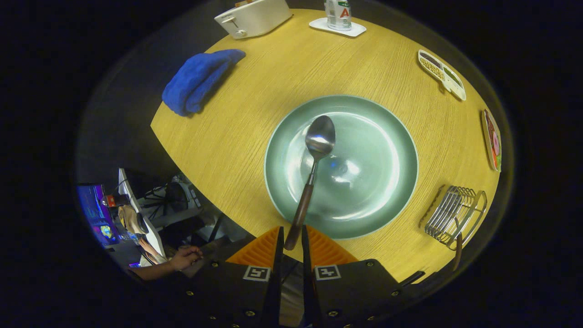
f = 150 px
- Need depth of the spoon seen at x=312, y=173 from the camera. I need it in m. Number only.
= 0.186
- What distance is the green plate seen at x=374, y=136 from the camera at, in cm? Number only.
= 18.1
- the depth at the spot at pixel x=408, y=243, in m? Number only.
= 0.176
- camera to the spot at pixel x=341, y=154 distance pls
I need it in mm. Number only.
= 193
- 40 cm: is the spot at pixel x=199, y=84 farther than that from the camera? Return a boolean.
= false
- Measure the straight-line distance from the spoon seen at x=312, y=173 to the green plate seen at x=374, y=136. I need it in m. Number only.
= 0.105
